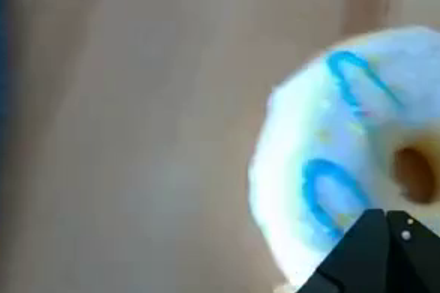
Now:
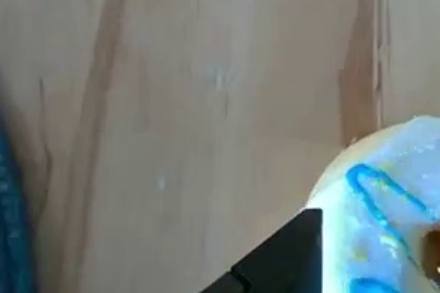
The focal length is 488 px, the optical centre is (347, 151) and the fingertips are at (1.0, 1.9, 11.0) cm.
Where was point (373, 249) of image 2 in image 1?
[338, 132]
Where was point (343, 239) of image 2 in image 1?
[308, 117]
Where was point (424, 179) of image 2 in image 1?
[408, 79]
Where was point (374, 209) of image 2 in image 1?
[348, 95]
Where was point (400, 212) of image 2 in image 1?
[374, 104]
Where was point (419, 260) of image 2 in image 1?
[387, 163]
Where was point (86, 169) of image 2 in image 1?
[74, 20]
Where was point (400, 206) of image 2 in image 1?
[376, 99]
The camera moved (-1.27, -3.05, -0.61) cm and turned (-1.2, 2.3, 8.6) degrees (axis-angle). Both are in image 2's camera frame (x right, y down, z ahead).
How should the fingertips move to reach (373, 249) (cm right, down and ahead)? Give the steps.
Match in image 1: (338, 132)
Lens distortion: small
With the camera's turn undone = (338, 132) rotated by (1.2, -2.3, -8.6) degrees = (315, 125)
Parallax in y = 125 - 249 = -124 px
Pixels from centre = 125 - 151 = -26 px
Depth = (focal length * move down - pixels from centre * move ahead) / parallax = (488 * (-3.05) - (-26) * (-0.61)) / (-124) = (-1488.4 - 15.86) / (-124) = -1504.26 / (-124) = 12.1 cm
Right of the camera = (x - centre x) * depth / focal length = (373 - 347) * 12.1 / 488 = 0.6 cm
Down from the camera = (y - centre y) * depth / focal length = (249 - 151) * 12.1 / 488 = 2.4 cm
Offset = (right, down, depth) - fingertips = (0.6, 2.4, 12.1) - (1.0, 1.9, 11.0) = (-0.4, 0.5, 1.1) cm
If I closed now, would that point be between the fingertips? maybe
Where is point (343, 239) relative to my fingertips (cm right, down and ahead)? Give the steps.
Match in image 1: (308, 117)
Lens distortion: small
With the camera's turn undone = (308, 117) rotated by (1.2, -2.3, -8.6) degrees = (283, 114)
Parallax in y = 114 - 239 = -125 px
Pixels from centre = 114 - 151 = -37 px
Depth = (focal length * move down - pixels from centre * move ahead) / parallax = (488 * (-3.05) - (-37) * (-0.61)) / (-125) = (-1488.4 - 22.57) / (-125) = -1510.97 / (-125) = 12.1 cm
Right of the camera = (x - centre x) * depth / focal length = (343 - 347) * 12.1 / 488 = -0.1 cm
Down from the camera = (y - centre y) * depth / focal length = (239 - 151) * 12.1 / 488 = 2.2 cm
Offset = (right, down, depth) - fingertips = (-0.1, 2.2, 12.1) - (1.0, 1.9, 11.0) = (-1.1, 0.3, 1.1) cm
If I closed now, would that point be between the fingertips? maybe
